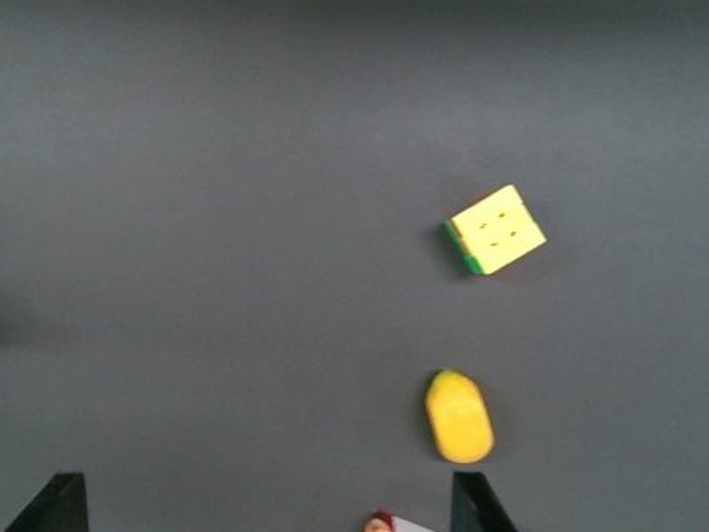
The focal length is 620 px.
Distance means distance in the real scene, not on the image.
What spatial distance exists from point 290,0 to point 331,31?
0.05m

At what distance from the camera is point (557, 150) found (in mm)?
592

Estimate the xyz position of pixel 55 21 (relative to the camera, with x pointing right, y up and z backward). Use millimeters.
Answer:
(-289, 236, -573)

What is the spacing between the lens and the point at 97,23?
22.63 inches

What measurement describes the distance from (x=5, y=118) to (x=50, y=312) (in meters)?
0.20

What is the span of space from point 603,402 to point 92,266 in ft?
1.65

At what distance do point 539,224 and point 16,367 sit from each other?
52.3 cm

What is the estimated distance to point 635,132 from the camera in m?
0.59

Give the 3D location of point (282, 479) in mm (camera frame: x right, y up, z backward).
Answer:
(-71, -207, -593)

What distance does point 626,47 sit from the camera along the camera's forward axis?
0.59 m

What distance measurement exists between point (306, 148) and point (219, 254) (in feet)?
0.43

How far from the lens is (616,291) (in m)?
0.60

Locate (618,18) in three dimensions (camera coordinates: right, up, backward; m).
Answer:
(0.241, 0.228, -0.590)

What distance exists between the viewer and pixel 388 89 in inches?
23.05

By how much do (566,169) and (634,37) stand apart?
0.14 metres

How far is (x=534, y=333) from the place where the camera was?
0.60m

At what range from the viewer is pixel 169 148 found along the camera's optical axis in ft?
1.90

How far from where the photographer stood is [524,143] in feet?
1.94
